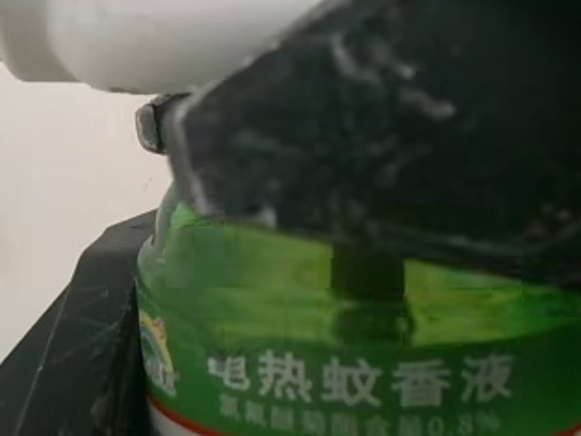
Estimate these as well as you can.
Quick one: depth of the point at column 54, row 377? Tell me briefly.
The depth of the point at column 54, row 377 is 6.2cm.
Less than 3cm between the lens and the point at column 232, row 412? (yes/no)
no
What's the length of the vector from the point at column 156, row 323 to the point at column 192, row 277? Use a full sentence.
The direct distance between the point at column 156, row 323 and the point at column 192, row 277 works out to 0.5cm.
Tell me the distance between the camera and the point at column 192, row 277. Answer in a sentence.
The distance between the camera and the point at column 192, row 277 comes out to 6.1cm.
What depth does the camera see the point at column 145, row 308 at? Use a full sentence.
The point at column 145, row 308 has a depth from the camera of 6.4cm.
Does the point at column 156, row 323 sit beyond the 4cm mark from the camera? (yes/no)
yes
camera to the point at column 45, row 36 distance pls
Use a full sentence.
Seen from the camera, the point at column 45, row 36 lies at a depth of 5.4cm.
